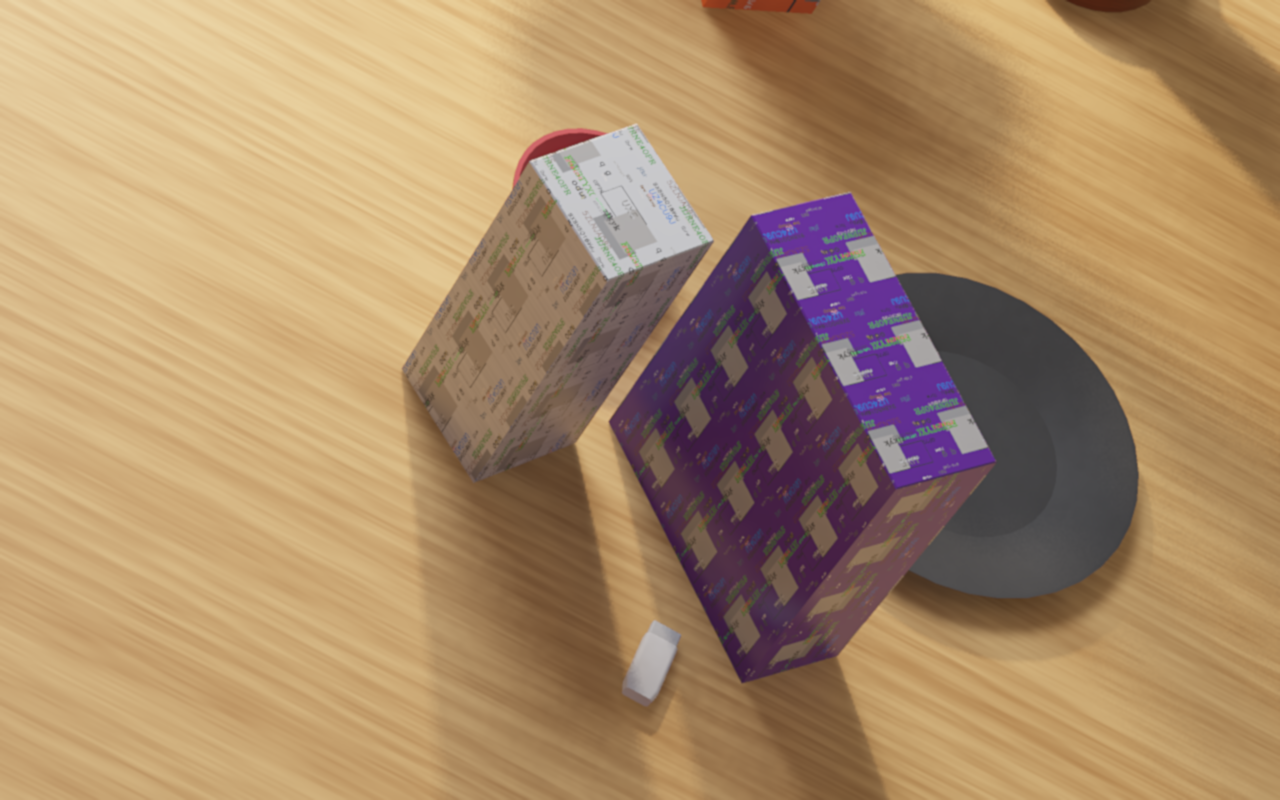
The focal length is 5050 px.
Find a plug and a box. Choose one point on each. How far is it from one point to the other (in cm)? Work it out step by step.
Plug: pixel (651, 664), depth ≈ 267.0 cm
Box: pixel (556, 301), depth ≈ 258.4 cm
Offset in the image plane ≈ 19.7 cm
Depth offset = 267.0 - 258.4 = 8.6 cm
Straight-line distance = sqrt(offset in the image plane^2 + depth offset^2) = sqrt(19.7^2 + 8.6^2) = 21.5 cm
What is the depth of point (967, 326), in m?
2.87
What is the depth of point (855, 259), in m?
2.60
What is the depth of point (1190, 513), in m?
2.87
